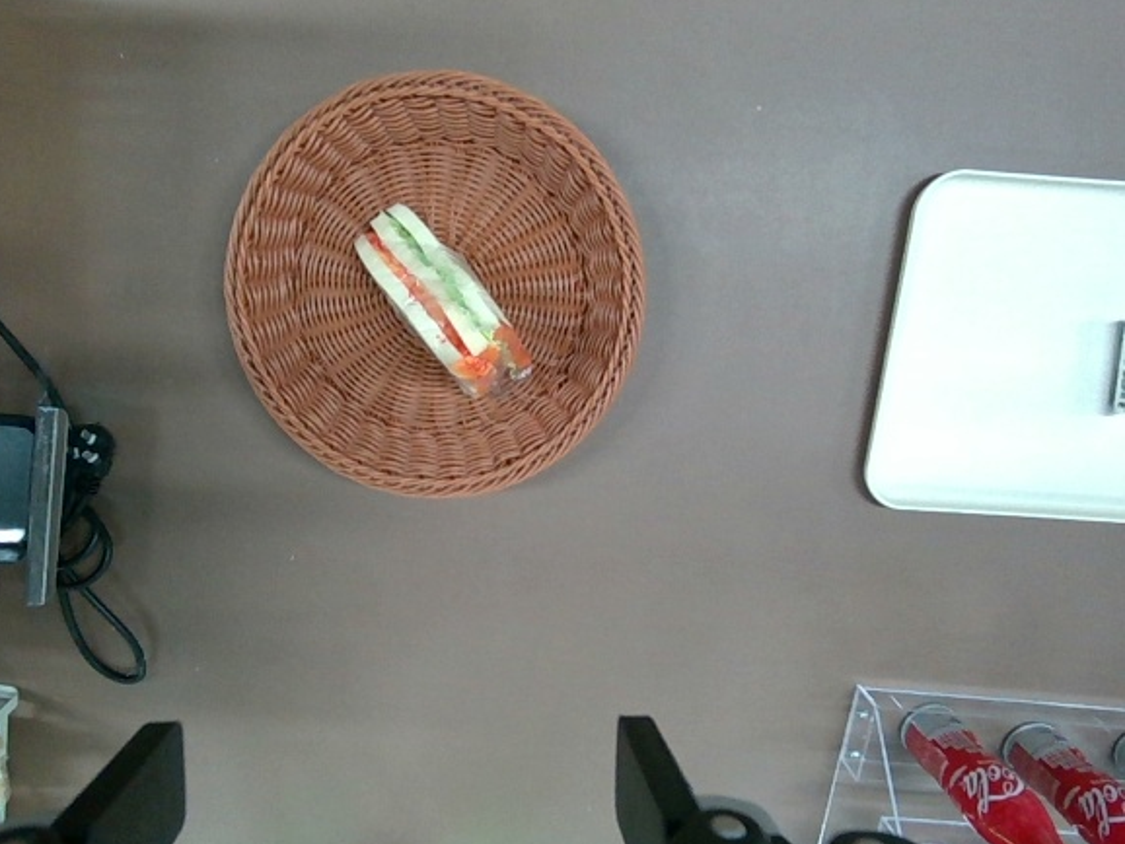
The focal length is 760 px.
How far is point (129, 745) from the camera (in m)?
0.130
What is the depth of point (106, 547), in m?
0.616
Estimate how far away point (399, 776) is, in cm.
68.1
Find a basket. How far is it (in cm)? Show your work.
Location: (298, 372)
Opposite edges: (435, 72), (435, 496)
Apparent span = 496 - 72 = 424 px
Real span ≈ 29.3 cm
Distance from the camera = focal length · real span / apparent span = 760 · 29.3 / 424 = 52.5 cm
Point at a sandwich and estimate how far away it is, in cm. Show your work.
Location: (446, 304)
Opposite edges: (413, 328), (473, 278)
Apparent span = √((473 - 413)² + (328 - 278)²) = 78 px
Real span ≈ 5.0 cm
Distance from the camera = focal length · real span / apparent span = 760 · 5.0 / 78 = 48.7 cm
